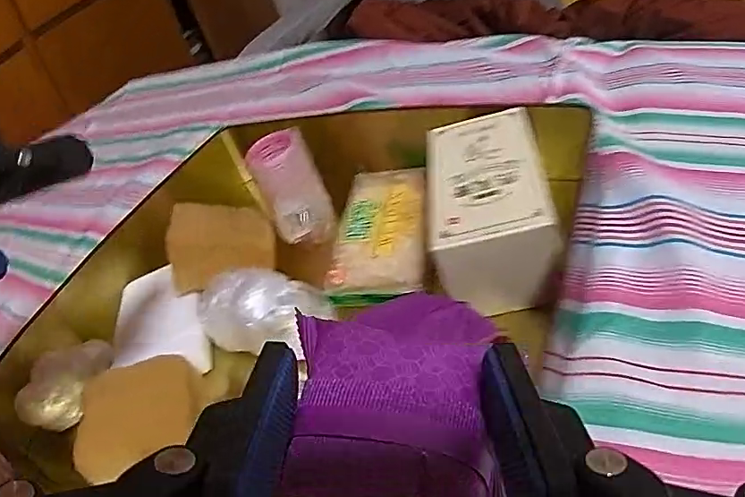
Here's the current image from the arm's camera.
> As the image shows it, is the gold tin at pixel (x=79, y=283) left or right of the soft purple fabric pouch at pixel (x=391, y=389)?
Left.
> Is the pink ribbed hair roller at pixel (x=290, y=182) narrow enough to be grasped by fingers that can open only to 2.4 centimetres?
No.
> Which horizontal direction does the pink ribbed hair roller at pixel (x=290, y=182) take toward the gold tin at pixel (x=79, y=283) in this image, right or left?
Left.
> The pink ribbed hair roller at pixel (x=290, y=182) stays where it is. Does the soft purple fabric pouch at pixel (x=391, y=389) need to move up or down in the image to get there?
Up.
